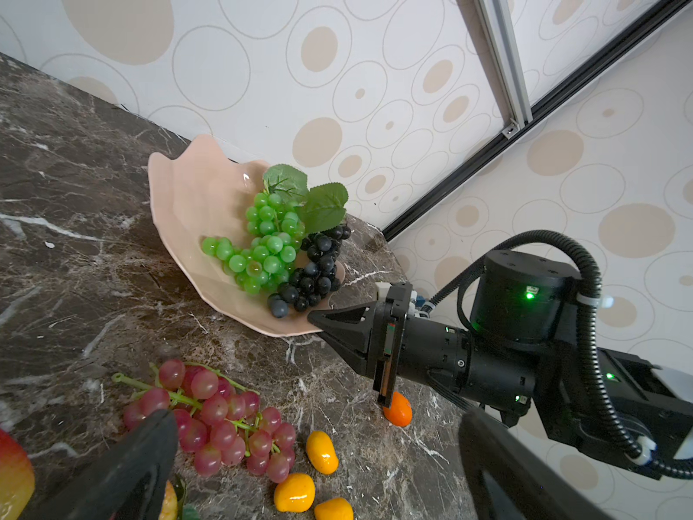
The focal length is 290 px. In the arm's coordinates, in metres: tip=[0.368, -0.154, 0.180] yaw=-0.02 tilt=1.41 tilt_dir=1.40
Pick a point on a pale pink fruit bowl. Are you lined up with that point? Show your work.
Pale pink fruit bowl: at (192, 198)
Spot straight below the gripper: below the image
Gap right in the image: about -0.059 m
Gap up in the image: about 0.262 m
Image right, in the arm's axes = (cos(yaw), sin(yaw)) = (cos(-0.02), sin(-0.02)) = (1.000, -0.020)
Image up, in the arm's axes = (-sin(yaw), cos(yaw)) = (0.020, 1.000)
Move = gap right * image right + gap up * image up = -0.059 * (1.000, -0.020) + 0.262 * (0.020, 1.000) = (-0.054, 0.263) m
Target = tip + move = (0.368, -0.154) + (-0.054, 0.263) = (0.314, 0.109) m
Length of the move = sqrt((-0.054)^2 + 0.263^2) = 0.268 m
Lined up (within 0.02 m)? 0.268 >= 0.02, so no
